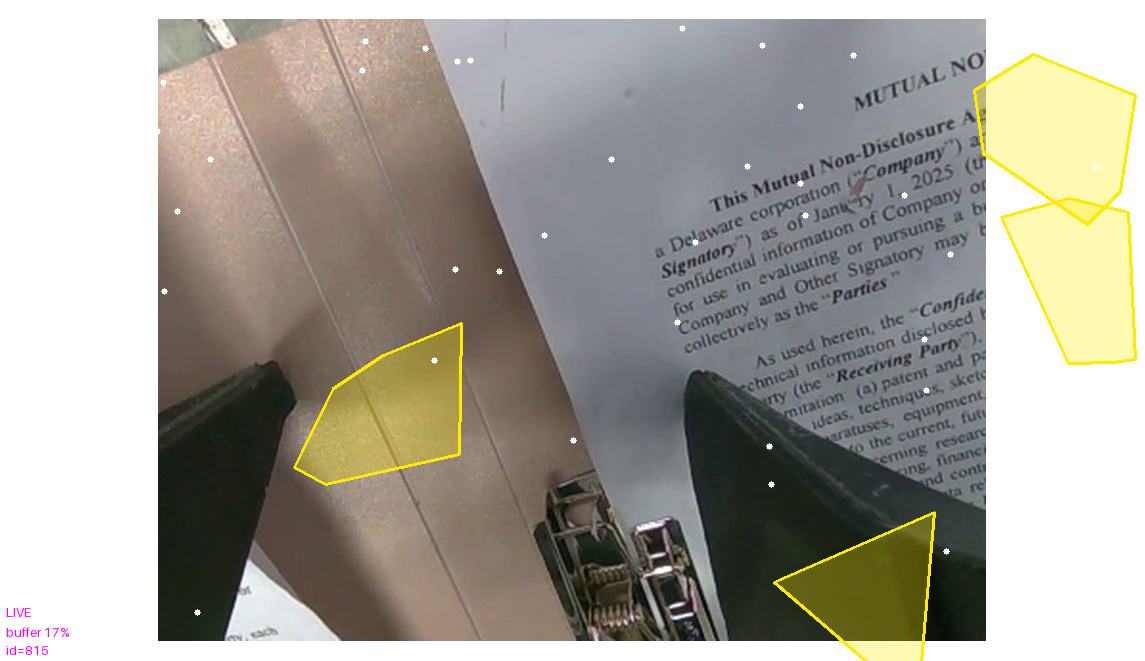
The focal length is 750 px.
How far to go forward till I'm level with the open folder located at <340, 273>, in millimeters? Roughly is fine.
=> 13 mm
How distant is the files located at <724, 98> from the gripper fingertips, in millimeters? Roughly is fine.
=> 70 mm
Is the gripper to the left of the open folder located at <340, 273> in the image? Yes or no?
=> no
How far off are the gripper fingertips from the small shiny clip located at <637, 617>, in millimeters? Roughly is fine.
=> 66 mm
